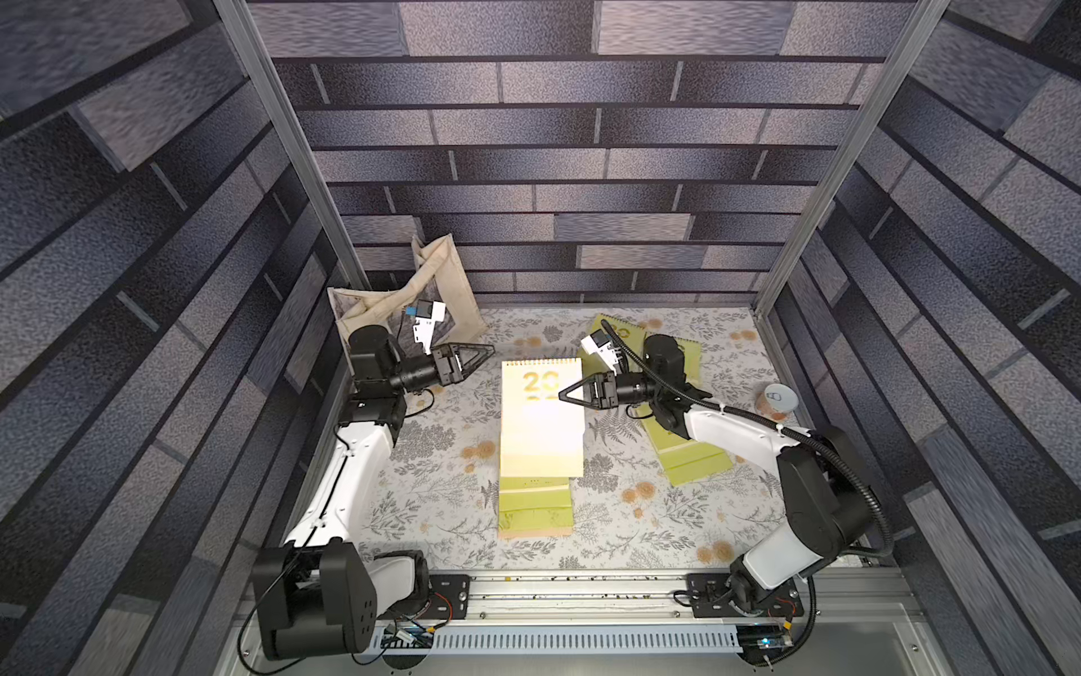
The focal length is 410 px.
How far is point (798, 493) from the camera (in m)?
0.468
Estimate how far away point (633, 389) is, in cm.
72.9
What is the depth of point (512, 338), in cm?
115.9
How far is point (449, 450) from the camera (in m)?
0.947
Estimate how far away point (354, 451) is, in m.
0.520
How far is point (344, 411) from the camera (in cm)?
58.1
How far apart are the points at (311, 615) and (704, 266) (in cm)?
114.4
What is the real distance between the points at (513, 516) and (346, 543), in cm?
47.0
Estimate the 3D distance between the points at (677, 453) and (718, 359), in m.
0.320
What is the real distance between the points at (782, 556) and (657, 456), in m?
0.371
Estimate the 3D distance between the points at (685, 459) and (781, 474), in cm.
46.1
